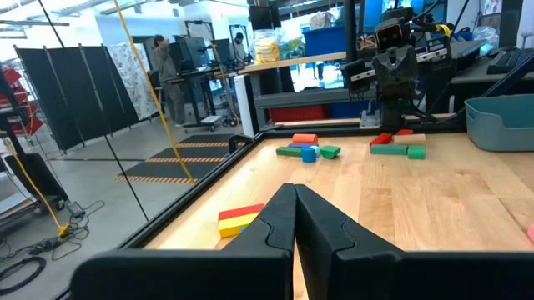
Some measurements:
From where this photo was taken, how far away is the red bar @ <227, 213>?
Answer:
17.1 inches
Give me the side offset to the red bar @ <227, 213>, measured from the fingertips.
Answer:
3.1 inches to the left
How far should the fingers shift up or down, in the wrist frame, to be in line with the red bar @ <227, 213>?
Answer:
7.3 inches down
